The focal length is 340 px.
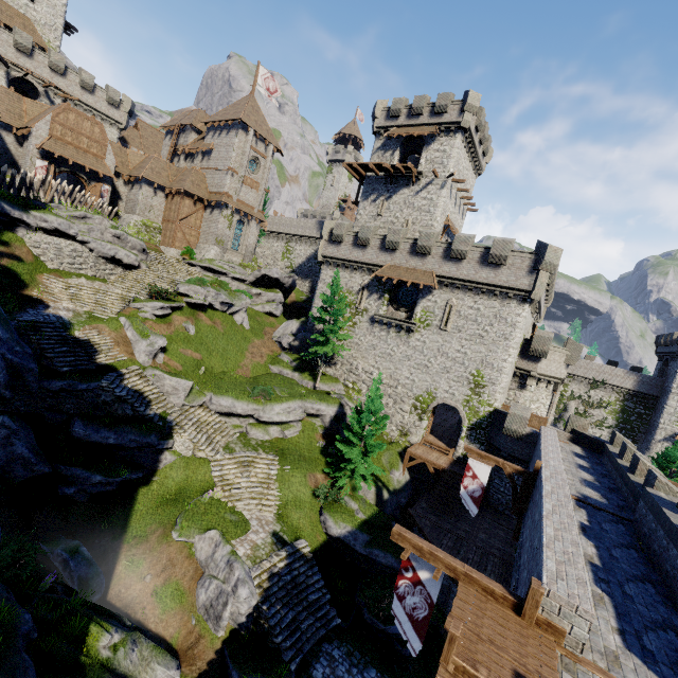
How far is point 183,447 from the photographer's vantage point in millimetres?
20781

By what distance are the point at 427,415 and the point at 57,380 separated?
2528cm

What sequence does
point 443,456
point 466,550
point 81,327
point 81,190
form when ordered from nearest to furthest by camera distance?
point 466,550
point 81,327
point 443,456
point 81,190

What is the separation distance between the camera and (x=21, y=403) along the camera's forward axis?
17406mm

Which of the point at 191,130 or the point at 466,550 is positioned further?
the point at 191,130

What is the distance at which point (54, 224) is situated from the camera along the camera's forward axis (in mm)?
24828

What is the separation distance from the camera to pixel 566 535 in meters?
9.77

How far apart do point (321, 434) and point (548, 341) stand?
65.7ft

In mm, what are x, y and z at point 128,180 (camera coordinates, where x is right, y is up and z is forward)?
(-23611, 17782, 38062)

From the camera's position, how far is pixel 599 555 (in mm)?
11117

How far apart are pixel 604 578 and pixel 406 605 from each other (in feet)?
19.7

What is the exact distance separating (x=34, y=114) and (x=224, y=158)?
54.7 ft

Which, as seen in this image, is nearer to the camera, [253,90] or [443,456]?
[443,456]

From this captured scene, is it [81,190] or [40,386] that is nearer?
[40,386]

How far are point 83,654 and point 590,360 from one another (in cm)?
6618

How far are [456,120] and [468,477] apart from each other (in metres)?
33.7

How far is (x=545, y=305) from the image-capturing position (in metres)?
41.7

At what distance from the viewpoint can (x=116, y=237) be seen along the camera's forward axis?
29016 mm

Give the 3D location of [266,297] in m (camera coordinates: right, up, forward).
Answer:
(-8.73, 5.03, 40.78)

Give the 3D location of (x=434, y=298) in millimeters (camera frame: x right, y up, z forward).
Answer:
(8263, 3515, 29219)

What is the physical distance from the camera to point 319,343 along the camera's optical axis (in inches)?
1222

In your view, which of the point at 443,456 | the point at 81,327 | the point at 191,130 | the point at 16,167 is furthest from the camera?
the point at 191,130

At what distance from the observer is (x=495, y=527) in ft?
74.8
